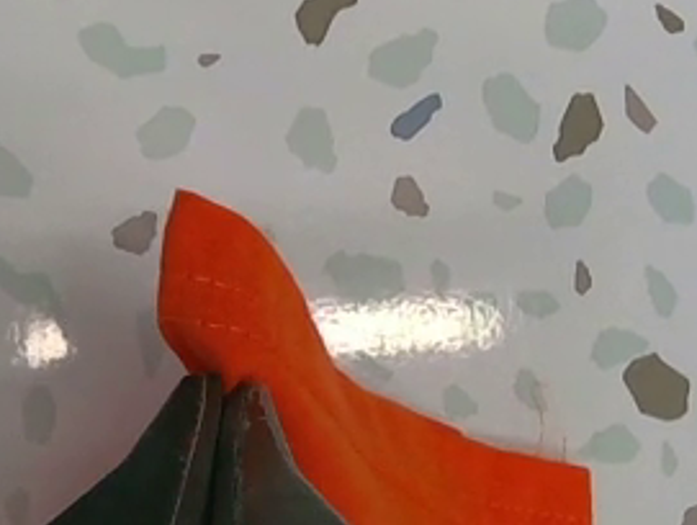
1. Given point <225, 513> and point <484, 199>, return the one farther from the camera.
Point <484, 199>
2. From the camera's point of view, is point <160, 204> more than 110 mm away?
Yes
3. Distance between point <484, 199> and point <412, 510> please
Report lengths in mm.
77 mm
